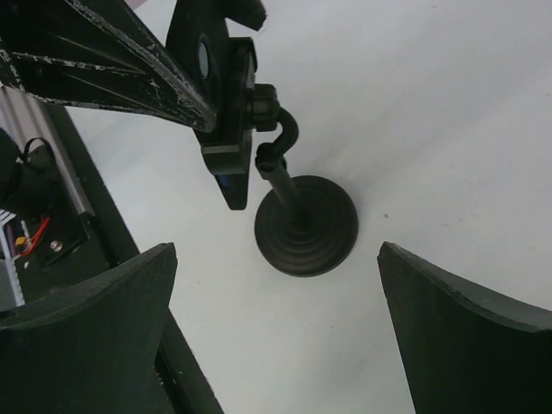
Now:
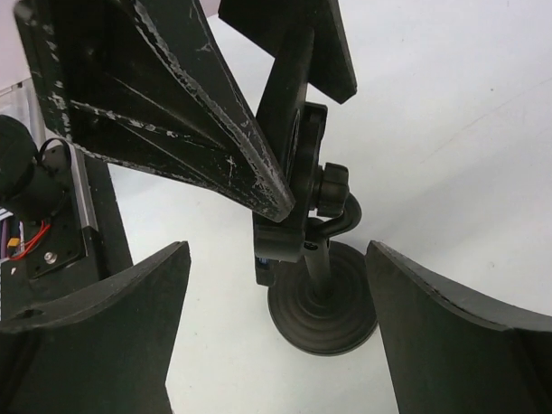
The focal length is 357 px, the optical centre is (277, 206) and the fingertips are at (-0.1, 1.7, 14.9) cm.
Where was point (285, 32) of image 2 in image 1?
out of view
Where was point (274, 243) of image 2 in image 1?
[219, 156]
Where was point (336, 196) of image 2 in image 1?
[266, 109]
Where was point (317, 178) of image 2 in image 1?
[248, 98]
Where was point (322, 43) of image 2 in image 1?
out of view
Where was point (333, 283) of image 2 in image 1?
[309, 210]
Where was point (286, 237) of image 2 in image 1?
[227, 148]
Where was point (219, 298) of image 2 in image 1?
[214, 250]
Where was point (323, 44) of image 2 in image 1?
out of view
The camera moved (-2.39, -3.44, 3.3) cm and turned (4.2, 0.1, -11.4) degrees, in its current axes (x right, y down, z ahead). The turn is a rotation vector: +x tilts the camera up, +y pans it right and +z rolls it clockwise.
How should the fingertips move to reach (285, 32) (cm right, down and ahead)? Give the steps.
Match in image 1: out of view, so can't triangulate
Depth by eye ≈ 16.3 cm
Right of the camera = (x - centre x) · depth / focal length = (285 - 277) · 16.3 / 357 = 0.4 cm
Down from the camera = (y - centre y) · depth / focal length = (32 - 206) · 16.3 / 357 = -7.9 cm
From the fingertips = (right, down, depth) - fingertips = (0.4, -7.9, 16.3) - (-0.1, 1.7, 14.9) = (0.5, -9.6, 1.4) cm
Would the fingertips close on that exact spot? no
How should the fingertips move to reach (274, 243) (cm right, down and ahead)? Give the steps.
Match in image 1: (219, 156)
Lens distortion: small
With the camera's turn undone = (219, 156) rotated by (-4.2, -0.1, 11.4) degrees = (227, 172)
Shift in y = 172 - 243 = -71 px
Pixels from centre = 172 - 206 = -34 px
Depth = (focal length · move down - pixels from centre · move ahead) / shift = (357 · (-3.44) - (-34) · 3.3) / (-71) = (-1228.08 - (-112.2)) / (-71) = -1115.88 / (-71) = 15.7 cm
Right of the camera = (x - centre x) · depth / focal length = (274 - 277) · 15.7 / 357 = -0.1 cm
Down from the camera = (y - centre y) · depth / focal length = (243 - 206) · 15.7 / 357 = 1.6 cm
From the fingertips = (right, down, depth) - fingertips = (-0.1, 1.6, 15.7) - (-0.1, 1.7, 14.9) = (0.0, -0.1, 0.8) cm
Would the fingertips close on that exact spot? maybe
